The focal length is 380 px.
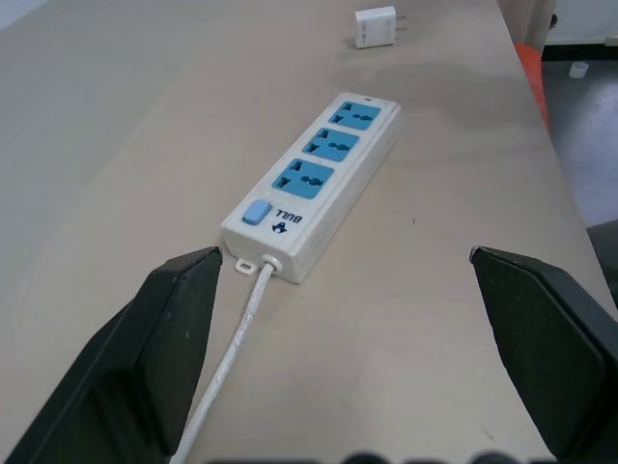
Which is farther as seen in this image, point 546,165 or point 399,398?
point 546,165

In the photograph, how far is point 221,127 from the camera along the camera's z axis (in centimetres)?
36.9

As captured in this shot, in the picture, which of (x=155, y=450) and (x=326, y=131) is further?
(x=326, y=131)

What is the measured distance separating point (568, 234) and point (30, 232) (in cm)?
40.0

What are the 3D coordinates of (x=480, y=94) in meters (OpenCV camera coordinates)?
(0.164, -0.134, 0.363)

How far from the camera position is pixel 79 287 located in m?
0.26

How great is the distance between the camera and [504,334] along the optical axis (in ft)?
0.29

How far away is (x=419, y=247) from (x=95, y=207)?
25.9 cm

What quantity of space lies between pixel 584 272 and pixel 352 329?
148mm

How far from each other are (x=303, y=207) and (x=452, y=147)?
0.15 meters

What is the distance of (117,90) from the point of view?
441 millimetres

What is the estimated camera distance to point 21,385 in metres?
0.22

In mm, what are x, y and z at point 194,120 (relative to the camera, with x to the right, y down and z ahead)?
(-115, -114, 381)

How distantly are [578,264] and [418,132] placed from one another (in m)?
0.16

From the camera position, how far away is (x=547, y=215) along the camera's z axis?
0.26 m

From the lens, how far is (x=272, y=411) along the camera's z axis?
20.1cm

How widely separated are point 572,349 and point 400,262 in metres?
0.19

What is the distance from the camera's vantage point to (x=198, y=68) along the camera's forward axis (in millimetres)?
456

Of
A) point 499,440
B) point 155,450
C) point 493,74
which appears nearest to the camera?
point 155,450

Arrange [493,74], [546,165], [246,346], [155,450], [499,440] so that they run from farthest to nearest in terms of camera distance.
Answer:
[493,74]
[546,165]
[246,346]
[499,440]
[155,450]

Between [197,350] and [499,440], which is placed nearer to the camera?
[197,350]

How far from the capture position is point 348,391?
20.3cm

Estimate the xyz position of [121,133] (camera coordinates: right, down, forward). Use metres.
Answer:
(-0.188, -0.100, 0.379)
